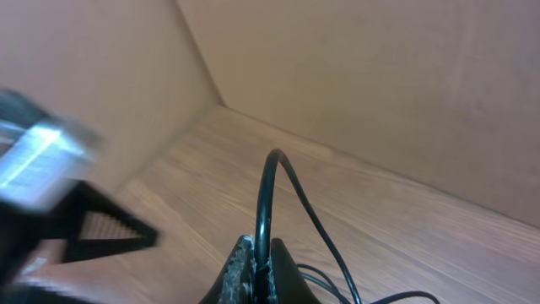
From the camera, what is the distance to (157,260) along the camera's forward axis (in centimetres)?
66.1

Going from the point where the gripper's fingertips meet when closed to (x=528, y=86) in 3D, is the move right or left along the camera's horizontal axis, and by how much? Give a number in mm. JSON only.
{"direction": "right", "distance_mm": 334}

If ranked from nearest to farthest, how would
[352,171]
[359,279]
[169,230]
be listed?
[359,279] < [352,171] < [169,230]

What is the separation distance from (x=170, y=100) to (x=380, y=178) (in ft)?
2.24

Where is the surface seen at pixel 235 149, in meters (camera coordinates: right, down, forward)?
(-0.097, -0.005, 0.839)

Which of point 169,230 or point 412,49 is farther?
point 169,230

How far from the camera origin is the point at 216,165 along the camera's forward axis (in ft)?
2.68

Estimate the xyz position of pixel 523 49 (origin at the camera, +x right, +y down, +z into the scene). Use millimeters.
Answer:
(306, -121, 324)

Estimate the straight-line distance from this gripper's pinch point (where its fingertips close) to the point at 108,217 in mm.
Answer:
178

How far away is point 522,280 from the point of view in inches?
17.22

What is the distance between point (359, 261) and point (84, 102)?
771mm

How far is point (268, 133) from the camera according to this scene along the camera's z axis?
84.5 cm

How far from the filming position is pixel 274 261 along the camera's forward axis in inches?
2.89

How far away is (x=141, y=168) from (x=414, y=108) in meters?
0.81

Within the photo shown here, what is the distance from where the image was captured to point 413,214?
0.56m

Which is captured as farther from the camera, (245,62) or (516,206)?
(245,62)

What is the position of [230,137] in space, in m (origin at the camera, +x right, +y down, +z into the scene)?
(-0.118, -0.043, 0.882)

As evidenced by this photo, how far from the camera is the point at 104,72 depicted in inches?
28.81

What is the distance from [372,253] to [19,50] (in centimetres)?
86.5

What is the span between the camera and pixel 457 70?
15.29 inches

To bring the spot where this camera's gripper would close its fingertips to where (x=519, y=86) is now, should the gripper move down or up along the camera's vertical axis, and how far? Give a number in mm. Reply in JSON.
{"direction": "up", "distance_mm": 118}

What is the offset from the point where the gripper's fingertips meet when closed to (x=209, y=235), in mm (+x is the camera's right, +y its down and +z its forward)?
(-141, 170, 570)

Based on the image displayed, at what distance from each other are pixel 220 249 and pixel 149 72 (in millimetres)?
561

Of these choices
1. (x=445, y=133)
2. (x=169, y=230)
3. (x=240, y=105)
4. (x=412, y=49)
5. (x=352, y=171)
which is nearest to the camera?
(x=412, y=49)

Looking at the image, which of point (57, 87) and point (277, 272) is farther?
point (57, 87)

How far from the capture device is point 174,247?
0.67 meters

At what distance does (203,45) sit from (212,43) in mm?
48
